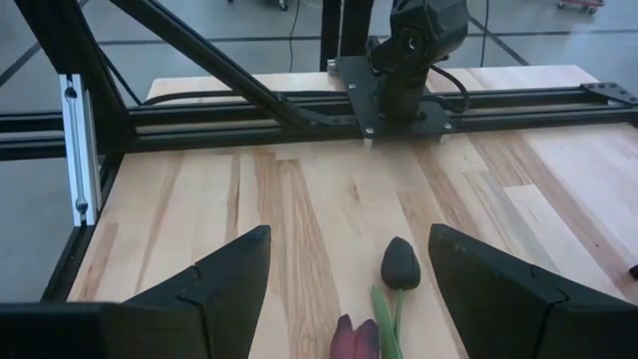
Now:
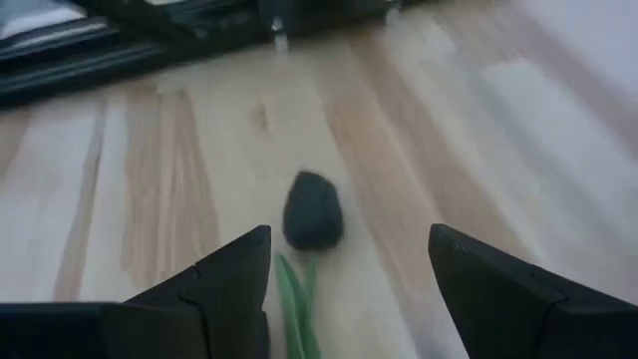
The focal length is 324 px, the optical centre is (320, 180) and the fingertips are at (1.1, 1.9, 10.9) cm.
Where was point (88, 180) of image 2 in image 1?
[231, 213]
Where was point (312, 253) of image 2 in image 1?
[400, 292]
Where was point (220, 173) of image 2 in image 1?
[328, 226]
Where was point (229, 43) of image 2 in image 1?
[332, 134]
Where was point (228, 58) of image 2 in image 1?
[328, 143]
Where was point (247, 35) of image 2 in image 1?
[346, 131]
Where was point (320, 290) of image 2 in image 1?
[405, 317]
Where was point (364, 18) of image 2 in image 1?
[424, 135]
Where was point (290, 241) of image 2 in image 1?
[388, 282]
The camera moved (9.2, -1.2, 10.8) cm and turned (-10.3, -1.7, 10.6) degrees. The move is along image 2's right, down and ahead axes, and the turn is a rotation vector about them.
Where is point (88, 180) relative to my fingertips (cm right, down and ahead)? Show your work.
Match in image 1: (231, 213)
Lens distortion: small
With the camera's turn undone = (231, 213) rotated by (10.3, 1.7, -10.6) degrees = (244, 170)
Parallax in x = 244 − 88 = 156 px
Pixels from centre = 244 − 320 = -76 px
Depth = (focal length × move right − pixels from centre × move ahead) / parallax = (324 × 9.2 − (-76) × 10.8) / 156 = (2980.8 − (-820.8)) / 156 = 3801.6 / 156 = 24.4 cm
Right of the camera ≈ -17.7 cm
Down from the camera ≈ 0.1 cm
Offset = (right, down, depth) − fingertips = (-17.7, 0.1, 24.4) − (1.1, 1.9, 10.9) = (-18.8, -1.8, 13.5) cm
Is that point where the fingertips would close? no
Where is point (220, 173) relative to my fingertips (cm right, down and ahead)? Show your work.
Match in image 1: (328, 226)
Lens distortion: small
With the camera's turn undone = (328, 226) rotated by (10.3, 1.7, -10.6) degrees = (340, 165)
Parallax in x = 340 − 220 = 120 px
Pixels from centre = 340 − 320 = 20 px
Depth = (focal length × move right − pixels from centre × move ahead) / parallax = (324 × 9.2 − 20 × 10.8) / 120 = (2980.8 − 216) / 120 = 2764.8 / 120 = 23.0 cm
Right of the camera = (x − centre x) × depth / focal length = (220 − 320) × 23.0 / 324 = -7.1 cm
Down from the camera = (y − centre y) × depth / focal length = (173 − 180) × 23.0 / 324 = -0.5 cm
Offset = (right, down, depth) − fingertips = (-7.1, -0.5, 23.0) − (1.1, 1.9, 10.9) = (-8.2, -2.4, 12.1) cm
Is that point where the fingertips would close? no
